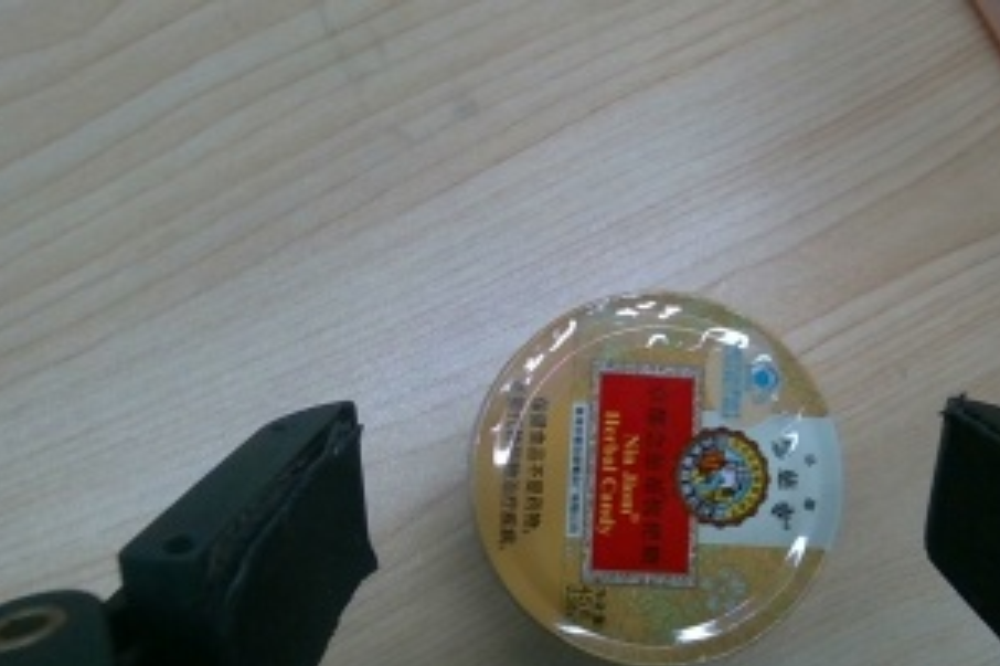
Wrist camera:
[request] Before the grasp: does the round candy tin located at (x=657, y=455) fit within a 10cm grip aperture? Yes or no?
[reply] Yes
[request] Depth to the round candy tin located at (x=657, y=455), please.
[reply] Around 13cm
